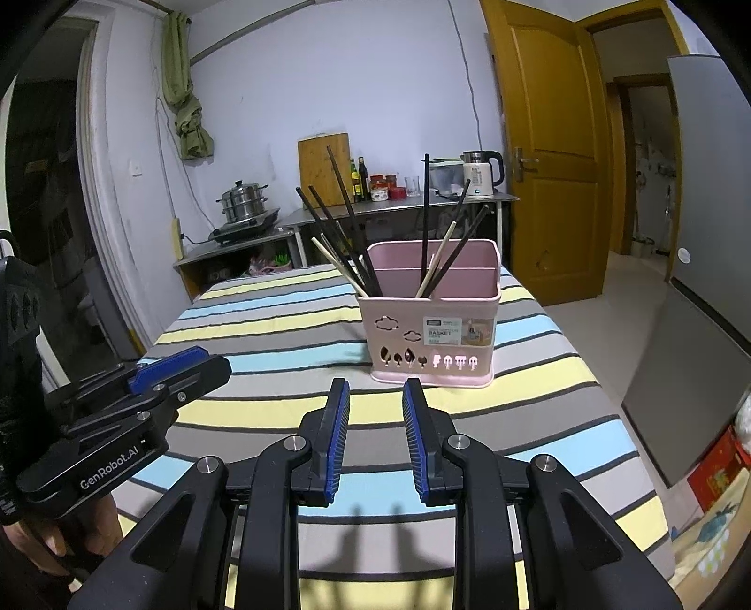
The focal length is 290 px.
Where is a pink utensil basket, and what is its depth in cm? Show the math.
Location: (439, 339)
Endpoints: (361, 313), (496, 313)
Size in the image = 496 - 361 = 135 px
True size ≈ 13.7 cm
Depth = focal length · true size / size in the image = 290 · 13.7 / 135 = 29.4 cm
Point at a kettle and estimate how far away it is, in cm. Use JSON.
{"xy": [478, 170], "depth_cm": 116.5}
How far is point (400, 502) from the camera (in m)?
0.201
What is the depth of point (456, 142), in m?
1.488
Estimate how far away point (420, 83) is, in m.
1.303
